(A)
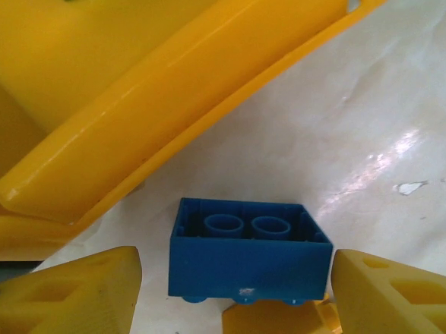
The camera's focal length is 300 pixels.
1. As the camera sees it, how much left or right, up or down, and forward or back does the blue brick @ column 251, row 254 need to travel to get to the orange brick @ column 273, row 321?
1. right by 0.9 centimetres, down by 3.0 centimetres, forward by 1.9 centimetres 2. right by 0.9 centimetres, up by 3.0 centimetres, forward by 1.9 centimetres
1.
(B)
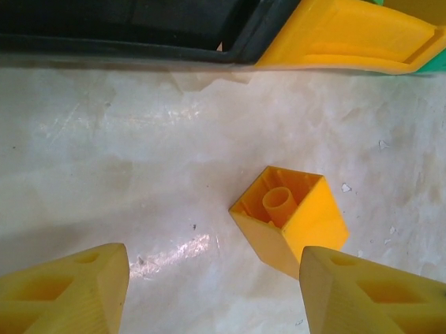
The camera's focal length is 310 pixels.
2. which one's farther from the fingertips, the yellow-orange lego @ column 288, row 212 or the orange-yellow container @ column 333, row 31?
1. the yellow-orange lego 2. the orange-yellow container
2.
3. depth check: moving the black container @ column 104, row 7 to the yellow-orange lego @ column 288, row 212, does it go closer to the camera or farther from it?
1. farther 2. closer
1.
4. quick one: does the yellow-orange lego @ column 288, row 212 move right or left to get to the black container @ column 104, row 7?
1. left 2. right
1.
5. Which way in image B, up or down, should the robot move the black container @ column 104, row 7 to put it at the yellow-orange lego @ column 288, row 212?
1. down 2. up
1.
